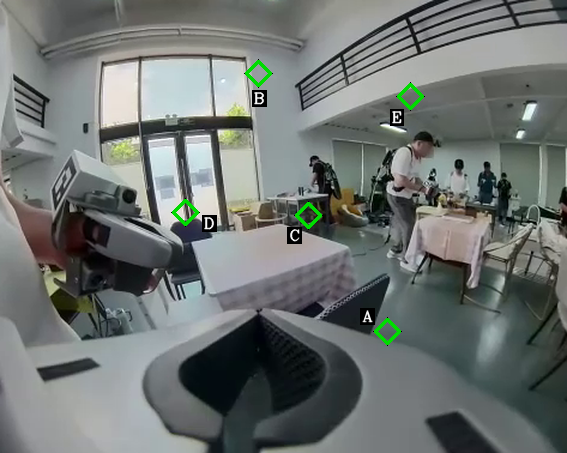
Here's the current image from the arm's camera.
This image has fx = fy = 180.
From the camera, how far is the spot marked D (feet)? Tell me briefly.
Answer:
12.5 ft, roughly.
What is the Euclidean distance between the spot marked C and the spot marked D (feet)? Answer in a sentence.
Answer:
It comes to 9.2 ft.
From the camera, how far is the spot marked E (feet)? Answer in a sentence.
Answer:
It's 7.9 ft away.
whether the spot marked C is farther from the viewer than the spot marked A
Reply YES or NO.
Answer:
YES.
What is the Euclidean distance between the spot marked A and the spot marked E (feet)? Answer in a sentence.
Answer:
I'd say 11.6 ft.
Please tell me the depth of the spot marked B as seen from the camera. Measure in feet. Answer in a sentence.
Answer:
It's 12.1 ft away.
